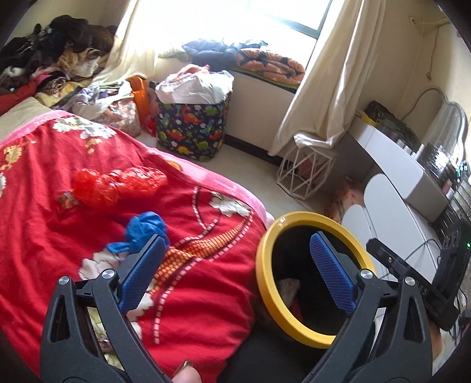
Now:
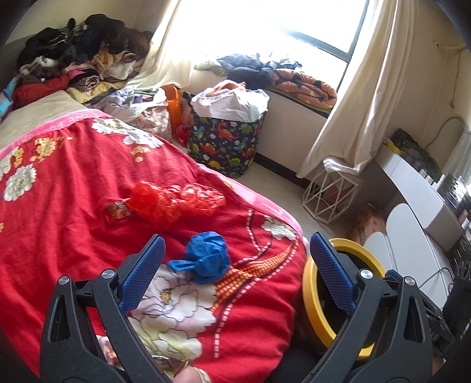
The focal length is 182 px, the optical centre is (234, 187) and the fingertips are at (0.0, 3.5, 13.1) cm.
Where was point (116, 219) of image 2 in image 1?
[65, 210]
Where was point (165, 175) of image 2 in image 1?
[113, 162]
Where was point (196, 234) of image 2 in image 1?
[135, 216]
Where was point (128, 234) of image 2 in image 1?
[76, 222]
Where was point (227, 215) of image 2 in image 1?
[171, 194]
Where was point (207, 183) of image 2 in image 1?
[150, 165]
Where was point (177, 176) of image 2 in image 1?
[123, 162]
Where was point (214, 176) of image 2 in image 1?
[158, 157]
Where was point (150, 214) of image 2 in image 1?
[90, 200]
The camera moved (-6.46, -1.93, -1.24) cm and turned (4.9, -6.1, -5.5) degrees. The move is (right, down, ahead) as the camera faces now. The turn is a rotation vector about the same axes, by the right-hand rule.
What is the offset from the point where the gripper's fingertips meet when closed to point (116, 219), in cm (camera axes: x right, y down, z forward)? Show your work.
Same point in image 1: (65, 210)
Lens distortion: too large to triangulate
Depth ≈ 21.1 cm
Right of the camera ≈ -16.6 cm
Down from the camera ≈ 4.5 cm
From the fingertips = (right, down, depth) - fingertips = (-16.6, 4.5, 21.1) - (0.0, 3.5, 13.1) = (-16.6, 1.0, 8.0) cm
Between the fingers? no
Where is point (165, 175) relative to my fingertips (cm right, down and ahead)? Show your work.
Same point in image 1: (113, 162)
Lens distortion: too large to triangulate
Depth ≈ 32.6 cm
Right of the camera ≈ -13.1 cm
Down from the camera ≈ -2.3 cm
From the fingertips = (right, down, depth) - fingertips = (-13.1, -2.3, 32.6) - (0.0, 3.5, 13.1) = (-13.1, -5.8, 19.5) cm
Between the fingers? no
